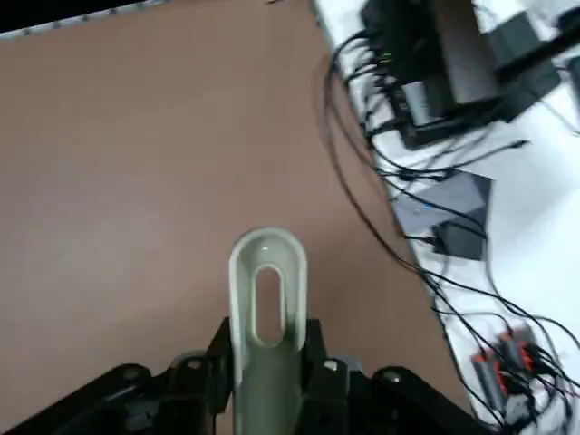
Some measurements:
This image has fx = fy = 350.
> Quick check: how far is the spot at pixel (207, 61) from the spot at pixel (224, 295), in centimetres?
around 36.0 cm
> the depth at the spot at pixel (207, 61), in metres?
around 0.538 m
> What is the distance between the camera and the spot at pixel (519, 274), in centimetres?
around 64.3 cm
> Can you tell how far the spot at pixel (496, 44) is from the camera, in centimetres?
around 56.4 cm
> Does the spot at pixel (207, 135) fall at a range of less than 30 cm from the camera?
no
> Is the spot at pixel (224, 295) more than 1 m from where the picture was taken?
no
